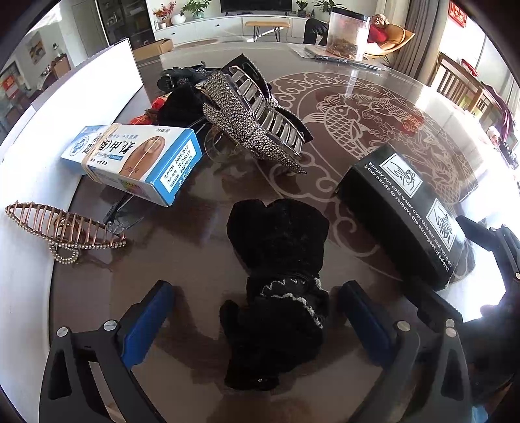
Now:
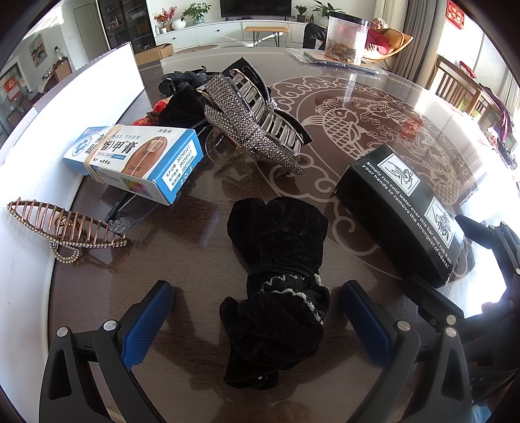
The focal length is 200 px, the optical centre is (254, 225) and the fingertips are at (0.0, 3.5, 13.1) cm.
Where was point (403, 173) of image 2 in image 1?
[405, 174]
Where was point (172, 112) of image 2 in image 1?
[170, 110]
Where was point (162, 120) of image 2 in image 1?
[160, 118]
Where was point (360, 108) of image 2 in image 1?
[362, 105]
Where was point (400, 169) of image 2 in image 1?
[403, 170]
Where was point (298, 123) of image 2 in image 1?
[299, 121]
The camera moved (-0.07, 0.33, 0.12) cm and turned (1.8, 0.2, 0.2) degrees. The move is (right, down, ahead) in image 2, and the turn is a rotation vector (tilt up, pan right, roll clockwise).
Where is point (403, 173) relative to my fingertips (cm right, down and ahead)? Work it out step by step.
Same point in image 1: (405, 174)
Lens distortion: too large to triangulate
Depth ≈ 11.2 cm
Right of the camera ≈ 10.7 cm
Down from the camera ≈ -3.8 cm
Offset = (right, down, depth) − fingertips = (10.7, -3.8, 11.2) − (0.0, 3.5, 13.1) = (10.7, -7.3, -1.9) cm
Between the fingers? no
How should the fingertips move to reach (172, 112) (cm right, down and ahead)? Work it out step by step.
Same point in image 1: (170, 110)
Lens distortion: too large to triangulate
Depth ≈ 14.2 cm
Right of the camera ≈ -7.1 cm
Down from the camera ≈ -9.8 cm
Offset = (right, down, depth) − fingertips = (-7.1, -9.8, 14.2) − (0.0, 3.5, 13.1) = (-7.1, -13.3, 1.1) cm
Between the fingers? no
